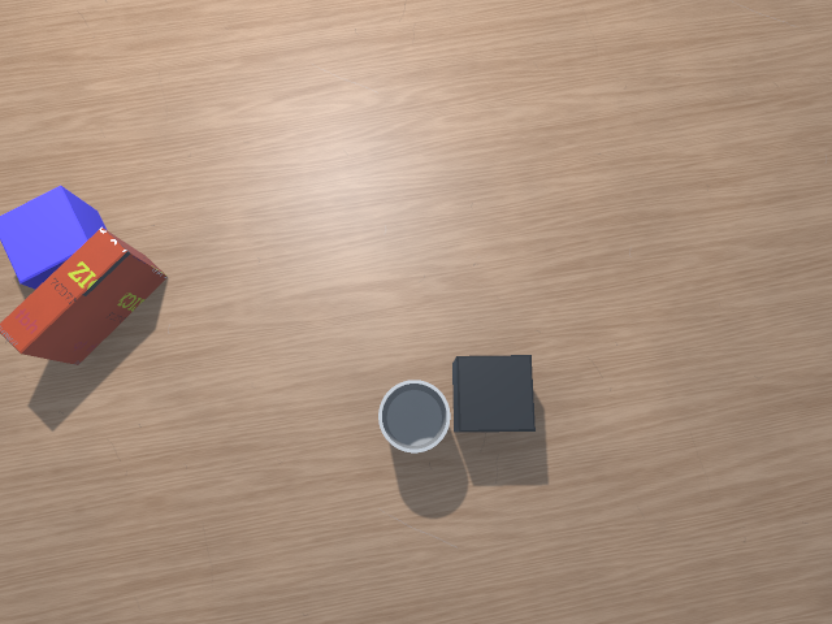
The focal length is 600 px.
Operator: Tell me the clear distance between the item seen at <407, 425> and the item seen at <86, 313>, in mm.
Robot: 158
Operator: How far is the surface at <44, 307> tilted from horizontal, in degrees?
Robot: 0
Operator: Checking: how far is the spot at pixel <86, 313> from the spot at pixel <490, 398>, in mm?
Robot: 227
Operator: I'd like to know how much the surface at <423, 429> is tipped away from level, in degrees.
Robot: 0
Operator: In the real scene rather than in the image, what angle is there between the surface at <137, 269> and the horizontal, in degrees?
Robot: 90
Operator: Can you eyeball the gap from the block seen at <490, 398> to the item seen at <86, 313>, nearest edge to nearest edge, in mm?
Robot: 185
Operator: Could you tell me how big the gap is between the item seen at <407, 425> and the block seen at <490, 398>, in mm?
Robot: 5
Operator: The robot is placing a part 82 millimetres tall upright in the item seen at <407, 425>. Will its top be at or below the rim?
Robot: No.
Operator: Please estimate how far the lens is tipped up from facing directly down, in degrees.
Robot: 11
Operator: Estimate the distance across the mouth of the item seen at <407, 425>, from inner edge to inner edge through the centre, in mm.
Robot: 34
